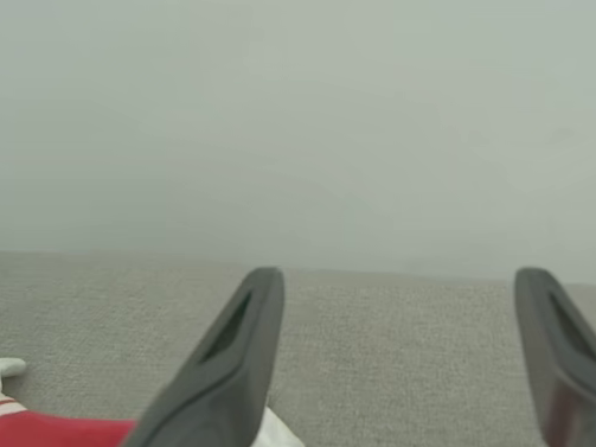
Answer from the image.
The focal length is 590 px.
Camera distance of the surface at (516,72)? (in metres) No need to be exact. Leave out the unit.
0.53
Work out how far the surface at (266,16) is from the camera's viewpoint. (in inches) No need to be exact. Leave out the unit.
22
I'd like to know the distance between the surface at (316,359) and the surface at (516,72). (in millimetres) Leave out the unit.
357
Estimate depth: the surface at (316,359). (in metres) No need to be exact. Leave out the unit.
0.33
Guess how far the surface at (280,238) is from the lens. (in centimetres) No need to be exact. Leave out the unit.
64
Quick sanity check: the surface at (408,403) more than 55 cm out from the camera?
no
